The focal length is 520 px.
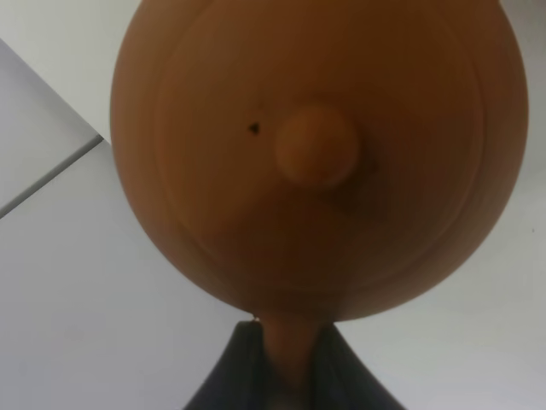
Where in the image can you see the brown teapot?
[256, 213]

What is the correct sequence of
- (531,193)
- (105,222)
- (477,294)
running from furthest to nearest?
(105,222) → (477,294) → (531,193)

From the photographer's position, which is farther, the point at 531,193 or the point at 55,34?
the point at 55,34

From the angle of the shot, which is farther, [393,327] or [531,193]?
[393,327]

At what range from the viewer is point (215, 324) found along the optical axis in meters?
0.33

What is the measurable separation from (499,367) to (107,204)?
23.1 centimetres

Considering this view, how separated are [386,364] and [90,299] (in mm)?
184

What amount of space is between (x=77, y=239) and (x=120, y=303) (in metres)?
0.04

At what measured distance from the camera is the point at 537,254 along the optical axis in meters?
0.20

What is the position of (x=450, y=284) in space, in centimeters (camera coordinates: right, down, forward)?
(8.4, 3.8, 24.4)

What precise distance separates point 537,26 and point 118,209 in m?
0.24

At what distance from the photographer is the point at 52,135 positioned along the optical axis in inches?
11.59

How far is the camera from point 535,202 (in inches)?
7.42

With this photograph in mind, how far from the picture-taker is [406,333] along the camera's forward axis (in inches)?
11.48

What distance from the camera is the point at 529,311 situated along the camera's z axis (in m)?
0.23

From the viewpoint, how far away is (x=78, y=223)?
297 mm

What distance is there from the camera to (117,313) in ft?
1.00

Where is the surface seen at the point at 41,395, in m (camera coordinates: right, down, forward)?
(-0.128, 0.106, 0.290)
